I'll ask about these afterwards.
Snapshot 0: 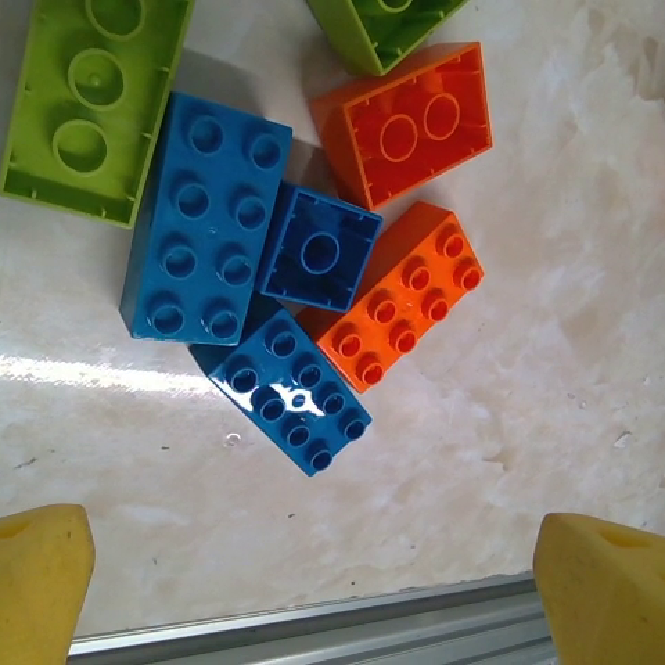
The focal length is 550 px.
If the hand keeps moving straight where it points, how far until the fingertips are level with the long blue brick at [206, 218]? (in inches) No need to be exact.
3 in
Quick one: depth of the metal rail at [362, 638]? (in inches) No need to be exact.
12 in
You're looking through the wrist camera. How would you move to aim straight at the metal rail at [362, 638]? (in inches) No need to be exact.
right by 1 in, down by 8 in
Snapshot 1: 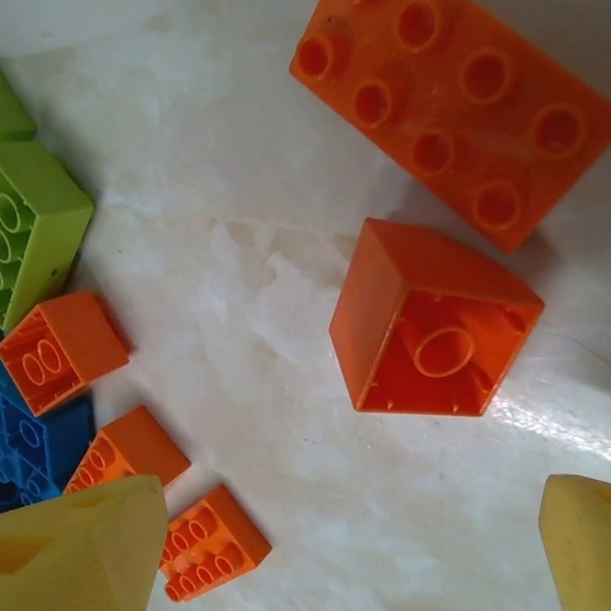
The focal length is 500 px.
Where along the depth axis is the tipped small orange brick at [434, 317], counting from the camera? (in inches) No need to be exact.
4 in
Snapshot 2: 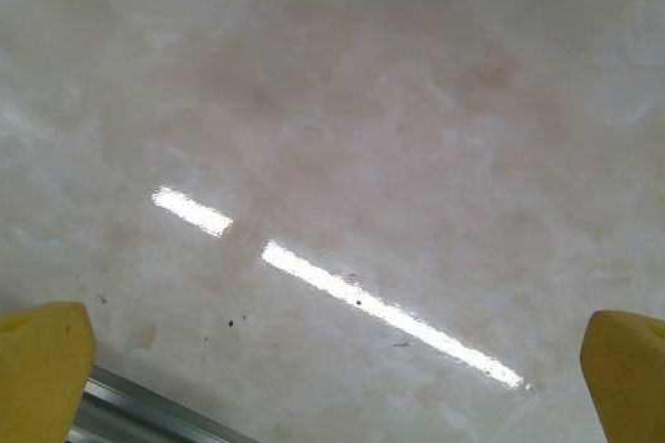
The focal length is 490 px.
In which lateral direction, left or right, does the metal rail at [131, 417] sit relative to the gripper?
left
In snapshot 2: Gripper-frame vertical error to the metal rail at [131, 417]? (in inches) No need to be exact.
down by 5 in
